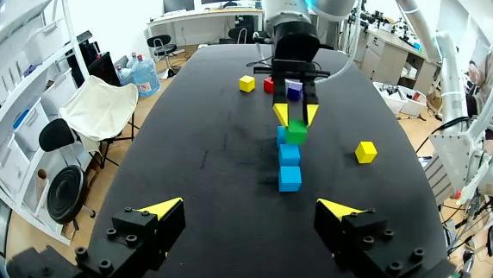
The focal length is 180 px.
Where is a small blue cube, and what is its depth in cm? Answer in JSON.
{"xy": [289, 173], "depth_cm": 26.7}
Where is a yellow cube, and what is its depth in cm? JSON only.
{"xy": [365, 152], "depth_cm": 28.6}
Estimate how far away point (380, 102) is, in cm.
45.0
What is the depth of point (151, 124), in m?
0.394
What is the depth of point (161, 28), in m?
2.633
